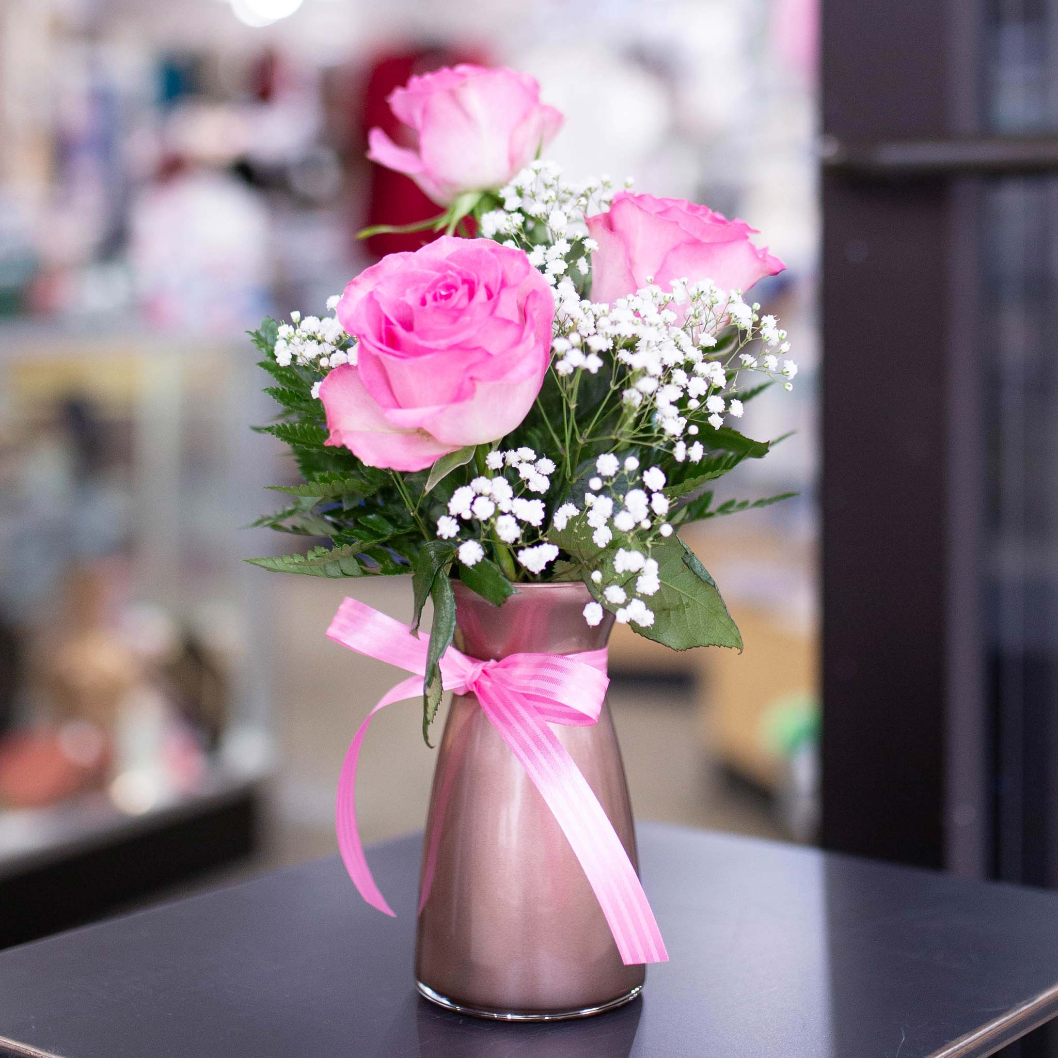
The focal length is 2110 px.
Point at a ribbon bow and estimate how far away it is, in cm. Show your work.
Location: (527, 739)
Opposite edges: (346, 599), (666, 954)
Span in pixels = √((666 − 346)² + (954 − 599)²) = 478 px
Real span ≈ 21.0 cm
Distance from the camera = focal length × real span ÷ span in pixels = 2110 × 21.0 ÷ 478 = 92.7 cm
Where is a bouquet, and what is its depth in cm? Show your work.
Location: (524, 383)
Opposite edges: (423, 732), (534, 81)
Span in pixels = √((534 − 423)² + (732 − 81)²) = 660 px
Real span ≈ 28.5 cm
Distance from the camera = focal length × real span ÷ span in pixels = 2110 × 28.5 ÷ 660 = 91.1 cm
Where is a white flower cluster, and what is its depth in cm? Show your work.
Location: (671, 357)
Opposite edges: (554, 331), (791, 378)
Span in pixels = √((791 − 554)² + (378 − 331)²) = 242 px
Real span ≈ 10.3 cm
Distance from the camera = focal length × real span ÷ span in pixels = 2110 × 10.3 ÷ 242 = 89.8 cm
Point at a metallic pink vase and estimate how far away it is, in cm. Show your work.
Location: (516, 842)
Opposite edges: (516, 1020), (520, 585)
Span in pixels = √((520 − 516)² + (1020 − 585)²) = 435 px
Real span ≈ 19.2 cm
Distance from the camera = focal length × real span ÷ span in pixels = 2110 × 19.2 ÷ 435 = 93.1 cm
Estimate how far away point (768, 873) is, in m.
1.14
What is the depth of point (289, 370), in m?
0.94
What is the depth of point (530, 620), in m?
0.93
